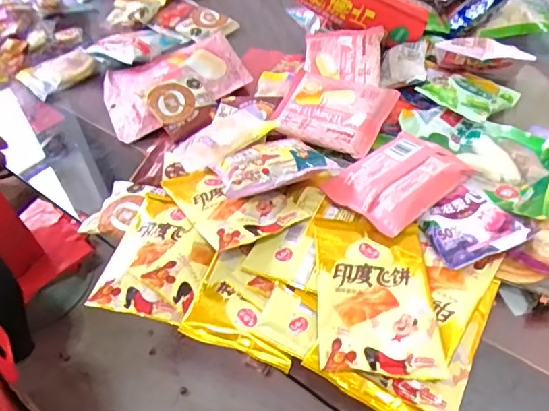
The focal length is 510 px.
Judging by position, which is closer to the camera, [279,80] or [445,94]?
[445,94]

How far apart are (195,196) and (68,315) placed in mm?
660

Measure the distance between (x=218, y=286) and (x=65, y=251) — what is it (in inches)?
27.49

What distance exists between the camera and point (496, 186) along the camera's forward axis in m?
0.548

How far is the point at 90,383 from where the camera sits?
0.960 meters

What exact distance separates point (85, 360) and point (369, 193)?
748 millimetres

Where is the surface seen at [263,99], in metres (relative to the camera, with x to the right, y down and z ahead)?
(-0.015, -0.141, 0.673)

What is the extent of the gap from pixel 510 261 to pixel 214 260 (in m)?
0.285

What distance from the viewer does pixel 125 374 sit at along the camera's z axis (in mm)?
978

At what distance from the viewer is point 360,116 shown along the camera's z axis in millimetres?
596

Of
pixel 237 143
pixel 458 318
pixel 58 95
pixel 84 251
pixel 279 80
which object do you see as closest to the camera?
pixel 458 318

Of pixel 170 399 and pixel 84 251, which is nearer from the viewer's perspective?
pixel 170 399

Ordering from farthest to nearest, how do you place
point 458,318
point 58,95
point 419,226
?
point 58,95, point 419,226, point 458,318

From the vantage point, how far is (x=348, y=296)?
45.0 centimetres

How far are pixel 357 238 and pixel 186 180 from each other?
21.2 cm

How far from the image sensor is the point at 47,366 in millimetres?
991

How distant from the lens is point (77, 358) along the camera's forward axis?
100.8cm

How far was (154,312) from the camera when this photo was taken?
48.1cm

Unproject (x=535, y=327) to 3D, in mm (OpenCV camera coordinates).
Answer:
(245, 115, 478)

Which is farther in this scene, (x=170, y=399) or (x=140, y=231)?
(x=170, y=399)

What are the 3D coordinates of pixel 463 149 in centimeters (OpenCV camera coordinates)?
(21.9, -6.5, 59.0)

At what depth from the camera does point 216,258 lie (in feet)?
1.640

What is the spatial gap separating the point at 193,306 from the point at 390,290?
18.1 cm
